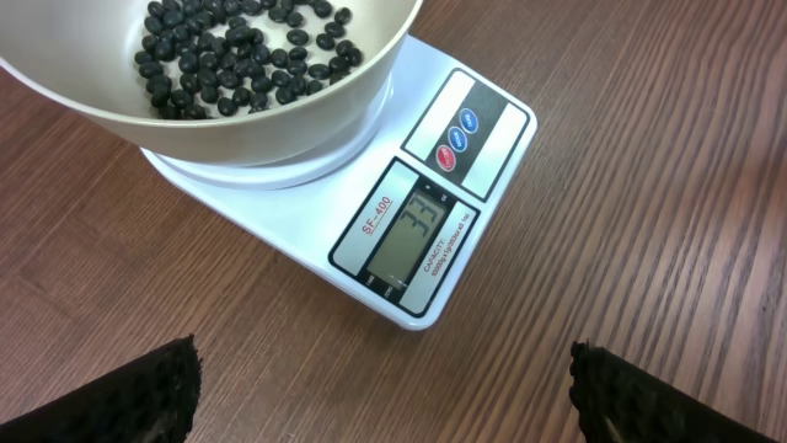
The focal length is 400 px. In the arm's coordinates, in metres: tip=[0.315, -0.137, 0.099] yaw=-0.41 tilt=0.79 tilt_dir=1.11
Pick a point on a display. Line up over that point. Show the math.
Display: pixel (391, 263)
Going straight down, the gripper lands at: (380, 363)
Gap right in the picture ≈ 0.004 m
Gap up in the picture ≈ 0.048 m
Picture right, in the arm's axes = (cos(yaw), sin(yaw)) = (cos(-0.41), sin(-0.41)) = (0.917, -0.399)
Picture up, in the arm's axes = (-sin(yaw), cos(yaw)) = (0.399, 0.917)
Move = gap right · picture right + gap up · picture up = 0.004 · (0.917, -0.399) + 0.048 · (0.399, 0.917) = (0.023, 0.042) m
Goal = tip + move = (0.315, -0.137) + (0.023, 0.042) = (0.338, -0.095) m
Distance to move = √(0.023² + 0.042²) = 0.048 m
Lined up already (within 0.02 m)? 0.048 ≥ 0.02, so no
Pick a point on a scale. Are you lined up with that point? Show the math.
Scale: pixel (375, 207)
Going straight down, the gripper lands at: (380, 363)
Gap right in the picture ≈ -0.005 m
Gap up in the picture ≈ 0.076 m
Picture right, in the arm's axes = (cos(yaw), sin(yaw)) = (cos(-0.41), sin(-0.41)) = (0.917, -0.399)
Picture up, in the arm's axes = (-sin(yaw), cos(yaw)) = (0.399, 0.917)
Move = gap right · picture right + gap up · picture up = -0.005 · (0.917, -0.399) + 0.076 · (0.399, 0.917) = (0.026, 0.072) m
Goal = tip + move = (0.315, -0.137) + (0.026, 0.072) = (0.341, -0.065) m
Distance to move = √(0.026² + 0.072²) = 0.077 m
Lined up (within 0.02 m)? 0.077 ≥ 0.02, so no
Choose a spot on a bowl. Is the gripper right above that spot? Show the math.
Bowl: pixel (69, 38)
Going straight down, the gripper lands at: (380, 363)
Gap right in the picture ≈ -0.136 m
Gap up in the picture ≈ 0.128 m
Picture right, in the arm's axes = (cos(yaw), sin(yaw)) = (cos(-0.41), sin(-0.41)) = (0.917, -0.399)
Picture up, in the arm's axes = (-sin(yaw), cos(yaw)) = (0.399, 0.917)
Move = gap right · picture right + gap up · picture up = -0.136 · (0.917, -0.399) + 0.128 · (0.399, 0.917) = (-0.074, 0.172) m
Goal = tip + move = (0.315, -0.137) + (-0.074, 0.172) = (0.241, 0.035) m
Distance to move = √((-0.074)² + 0.172²) = 0.187 m
Lined up (within 0.02 m)? 0.187 ≥ 0.02, so no
